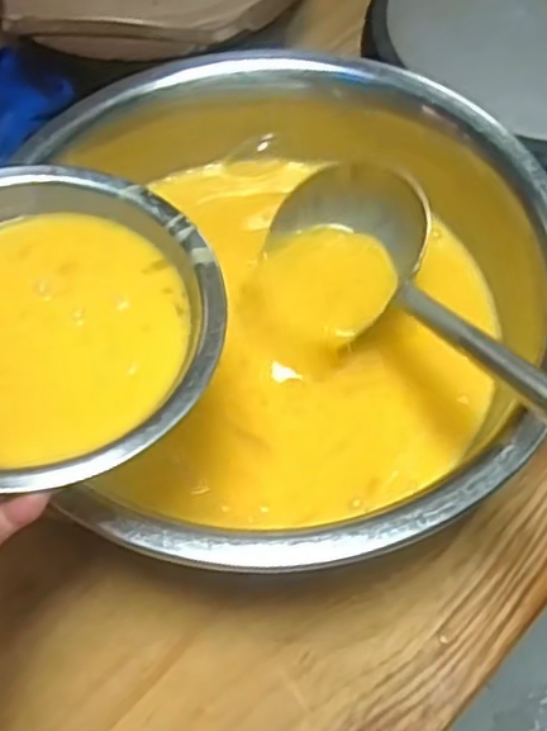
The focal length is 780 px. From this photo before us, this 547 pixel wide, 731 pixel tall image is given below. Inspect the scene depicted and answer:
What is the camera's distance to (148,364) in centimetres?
40.9

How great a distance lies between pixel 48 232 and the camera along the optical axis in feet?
1.464

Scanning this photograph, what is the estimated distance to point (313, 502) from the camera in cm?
50.4

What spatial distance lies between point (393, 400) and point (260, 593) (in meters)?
0.157

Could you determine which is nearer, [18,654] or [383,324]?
[18,654]

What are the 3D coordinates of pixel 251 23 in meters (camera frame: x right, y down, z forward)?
(-0.019, -0.285, 0.652)

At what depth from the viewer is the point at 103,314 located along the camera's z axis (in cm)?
42.4

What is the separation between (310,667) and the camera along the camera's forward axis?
19.33 inches

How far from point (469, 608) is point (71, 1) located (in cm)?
59.4

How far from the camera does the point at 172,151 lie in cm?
63.0

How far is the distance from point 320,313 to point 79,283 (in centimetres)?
18.8

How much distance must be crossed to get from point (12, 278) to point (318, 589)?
10.87 inches

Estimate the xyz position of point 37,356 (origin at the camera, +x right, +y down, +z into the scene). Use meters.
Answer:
(-0.124, -0.005, 0.410)

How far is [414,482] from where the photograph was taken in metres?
0.504

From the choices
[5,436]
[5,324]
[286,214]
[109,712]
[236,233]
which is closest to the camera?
[5,436]

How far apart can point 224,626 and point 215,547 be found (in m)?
0.127

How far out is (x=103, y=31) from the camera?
63.0 centimetres

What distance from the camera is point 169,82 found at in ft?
1.970

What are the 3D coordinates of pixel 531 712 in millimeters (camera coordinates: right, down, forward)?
(428, 576, 1313)

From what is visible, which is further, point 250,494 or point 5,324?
point 250,494

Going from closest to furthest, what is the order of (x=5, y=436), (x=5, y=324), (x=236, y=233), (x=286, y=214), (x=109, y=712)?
1. (x=5, y=436)
2. (x=5, y=324)
3. (x=109, y=712)
4. (x=286, y=214)
5. (x=236, y=233)

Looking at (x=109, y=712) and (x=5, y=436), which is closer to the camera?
(x=5, y=436)

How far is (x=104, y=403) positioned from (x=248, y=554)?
10.7cm
